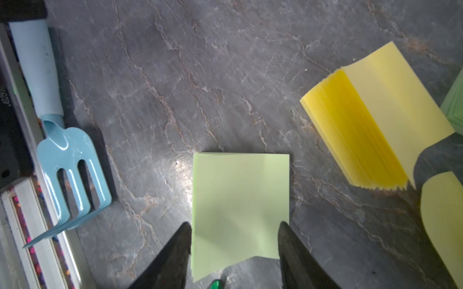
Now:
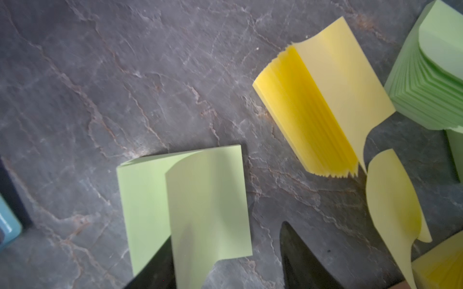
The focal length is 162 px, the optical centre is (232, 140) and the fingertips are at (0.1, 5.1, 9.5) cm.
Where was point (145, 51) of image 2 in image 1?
[213, 71]
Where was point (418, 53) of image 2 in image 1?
out of view
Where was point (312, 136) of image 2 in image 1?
[358, 148]
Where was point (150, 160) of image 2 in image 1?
[209, 157]
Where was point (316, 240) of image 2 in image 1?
[359, 258]
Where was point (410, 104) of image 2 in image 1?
out of view
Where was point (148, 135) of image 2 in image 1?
[208, 137]
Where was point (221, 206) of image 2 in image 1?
[264, 206]
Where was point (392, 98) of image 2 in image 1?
[451, 118]
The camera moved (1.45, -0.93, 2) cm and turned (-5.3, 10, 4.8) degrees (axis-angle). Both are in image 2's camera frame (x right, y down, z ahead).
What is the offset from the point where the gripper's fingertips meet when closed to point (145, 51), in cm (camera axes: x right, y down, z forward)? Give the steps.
Match in image 1: (213, 71)
Lens distortion: small
With the camera's turn undone = (213, 71) rotated by (5.3, -10, -4.8) degrees = (175, 52)
Disparity in x = 175 - 145 = 30 px
Pixels from centre = 175 - 232 = -57 px
Depth = (focal length * move right - pixels from centre * move ahead) / disparity = (162 * 1.45 - (-57) * 2) / 30 = (234.9 - (-114)) / 30 = 348.9 / 30 = 11.6 cm
Right of the camera: about -6.2 cm
Down from the camera: about -6.0 cm
Offset = (right, down, depth) - fingertips = (-6.2, -6.0, 11.6) - (0.1, 5.1, 9.5) = (-6.3, -11.1, 2.1) cm
Between the fingers? no
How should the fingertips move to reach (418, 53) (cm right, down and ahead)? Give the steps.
Match in image 1: out of view, so can't triangulate
Estimated depth: about 11.4 cm
Right of the camera: about 13.2 cm
Down from the camera: about -5.7 cm
Offset = (right, down, depth) - fingertips = (13.2, -5.7, 11.4) - (0.1, 5.1, 9.5) = (13.1, -10.8, 1.9) cm
Between the fingers? no
